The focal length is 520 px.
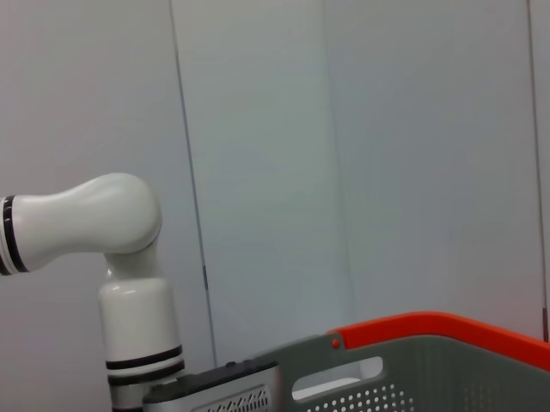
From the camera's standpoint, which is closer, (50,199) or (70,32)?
(50,199)

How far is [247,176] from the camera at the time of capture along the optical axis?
809mm

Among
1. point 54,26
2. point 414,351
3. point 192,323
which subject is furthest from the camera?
point 192,323

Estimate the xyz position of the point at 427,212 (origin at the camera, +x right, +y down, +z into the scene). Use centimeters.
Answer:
(18.5, 0.4, 65.8)

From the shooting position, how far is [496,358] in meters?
0.522

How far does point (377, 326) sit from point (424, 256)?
5.64 inches

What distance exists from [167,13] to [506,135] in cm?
48.2

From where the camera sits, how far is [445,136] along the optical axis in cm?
60.5

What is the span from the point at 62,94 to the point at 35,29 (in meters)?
0.088

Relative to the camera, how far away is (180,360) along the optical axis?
48.3cm

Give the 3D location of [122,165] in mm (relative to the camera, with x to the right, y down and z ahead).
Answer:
(-227, -64, 750)

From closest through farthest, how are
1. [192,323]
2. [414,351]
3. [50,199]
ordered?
1. [50,199]
2. [414,351]
3. [192,323]

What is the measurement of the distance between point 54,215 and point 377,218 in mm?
467

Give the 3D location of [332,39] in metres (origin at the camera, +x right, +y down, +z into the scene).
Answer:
(0.077, -0.254, 0.781)

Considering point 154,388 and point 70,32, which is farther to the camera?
point 70,32

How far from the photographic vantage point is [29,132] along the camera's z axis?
2.327 ft

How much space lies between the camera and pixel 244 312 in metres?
0.843

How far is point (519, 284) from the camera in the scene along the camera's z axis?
0.531 meters

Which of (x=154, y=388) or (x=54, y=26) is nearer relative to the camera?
(x=154, y=388)

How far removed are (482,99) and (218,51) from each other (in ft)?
1.280

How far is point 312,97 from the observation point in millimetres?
815

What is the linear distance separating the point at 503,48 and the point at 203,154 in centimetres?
43.6

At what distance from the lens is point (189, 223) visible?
0.794m
